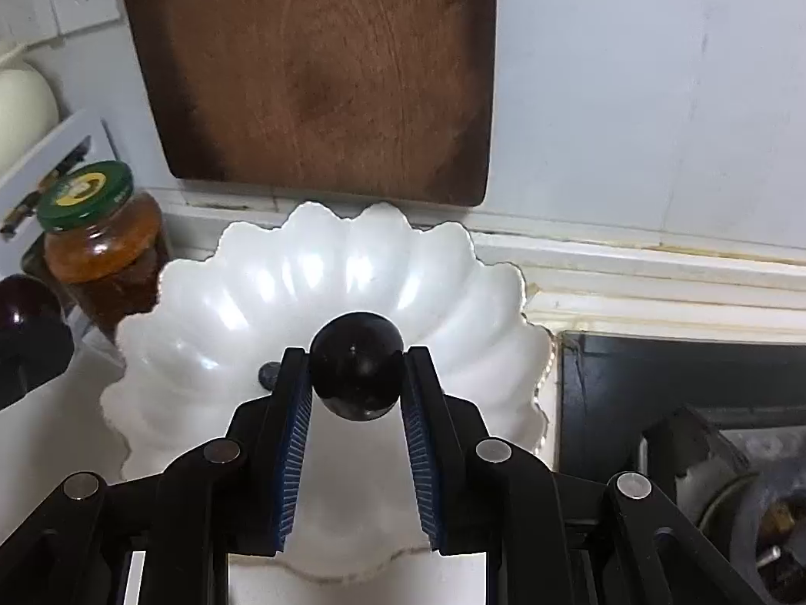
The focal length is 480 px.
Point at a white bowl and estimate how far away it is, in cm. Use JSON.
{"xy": [234, 312], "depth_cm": 36.5}
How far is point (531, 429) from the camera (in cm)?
22.7
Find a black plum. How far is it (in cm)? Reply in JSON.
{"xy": [357, 374], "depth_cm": 11.3}
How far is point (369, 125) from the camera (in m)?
0.31
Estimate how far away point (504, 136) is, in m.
0.33
